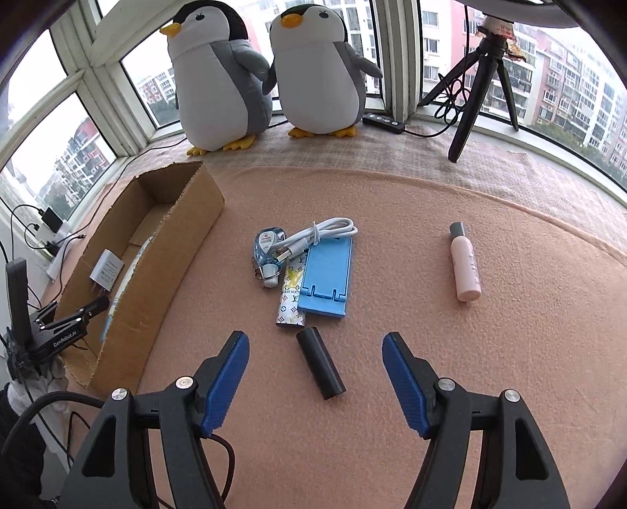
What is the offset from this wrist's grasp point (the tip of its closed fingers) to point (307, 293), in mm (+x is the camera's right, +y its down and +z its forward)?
(-7, -19, 56)

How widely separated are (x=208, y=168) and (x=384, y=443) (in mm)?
418

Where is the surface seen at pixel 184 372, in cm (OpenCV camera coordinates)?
(-11.6, 8.9, 18.0)

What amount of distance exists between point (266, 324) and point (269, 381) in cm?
4.7

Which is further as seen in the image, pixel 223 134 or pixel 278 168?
pixel 223 134

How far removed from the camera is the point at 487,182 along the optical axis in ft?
0.75

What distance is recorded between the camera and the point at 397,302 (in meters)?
0.18

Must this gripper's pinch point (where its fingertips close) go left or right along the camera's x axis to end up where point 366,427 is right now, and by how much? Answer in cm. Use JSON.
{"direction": "right", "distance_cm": 3.5}

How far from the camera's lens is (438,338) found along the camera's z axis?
159 millimetres

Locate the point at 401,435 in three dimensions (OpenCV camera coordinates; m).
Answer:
(0.059, 0.113, 0.130)

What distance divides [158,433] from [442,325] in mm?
265

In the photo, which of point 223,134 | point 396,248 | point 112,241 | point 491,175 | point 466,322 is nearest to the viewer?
point 466,322

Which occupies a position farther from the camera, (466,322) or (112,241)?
(112,241)

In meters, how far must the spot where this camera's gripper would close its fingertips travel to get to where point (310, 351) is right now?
0.04

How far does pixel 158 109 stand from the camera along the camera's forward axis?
469 mm

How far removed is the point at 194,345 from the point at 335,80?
13.52 inches

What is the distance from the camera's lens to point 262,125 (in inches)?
13.28

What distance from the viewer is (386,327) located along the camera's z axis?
6.78 inches

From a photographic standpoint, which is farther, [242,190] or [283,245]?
[242,190]

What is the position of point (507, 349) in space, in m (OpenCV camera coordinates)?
(0.153, 0.062, 0.140)

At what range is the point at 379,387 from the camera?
0.15 meters

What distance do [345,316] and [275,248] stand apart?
7.7 centimetres

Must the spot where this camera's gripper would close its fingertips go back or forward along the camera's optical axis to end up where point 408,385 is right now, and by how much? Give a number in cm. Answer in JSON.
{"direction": "back", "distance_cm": 5.2}

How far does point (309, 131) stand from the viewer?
0.32 meters

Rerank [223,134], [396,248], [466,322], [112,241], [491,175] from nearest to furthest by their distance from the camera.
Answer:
[466,322], [396,248], [491,175], [112,241], [223,134]

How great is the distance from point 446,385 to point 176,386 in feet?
0.31

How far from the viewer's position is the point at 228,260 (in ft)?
0.76
